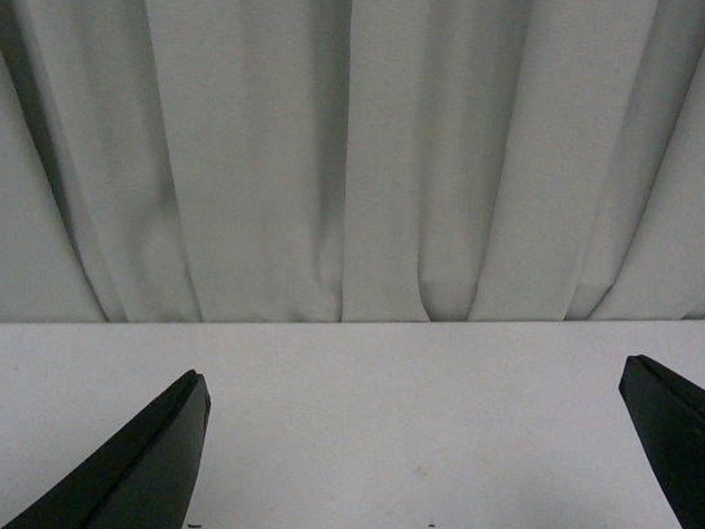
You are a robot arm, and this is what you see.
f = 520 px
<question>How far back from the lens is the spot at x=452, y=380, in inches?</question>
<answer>18.1in</answer>
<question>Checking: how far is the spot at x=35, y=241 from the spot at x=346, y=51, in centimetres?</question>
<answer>31.5cm</answer>
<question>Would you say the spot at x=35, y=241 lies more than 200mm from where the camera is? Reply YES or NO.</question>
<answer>YES</answer>
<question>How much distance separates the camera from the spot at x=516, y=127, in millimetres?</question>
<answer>371mm</answer>
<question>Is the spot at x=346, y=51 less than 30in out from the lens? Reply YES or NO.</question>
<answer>YES</answer>
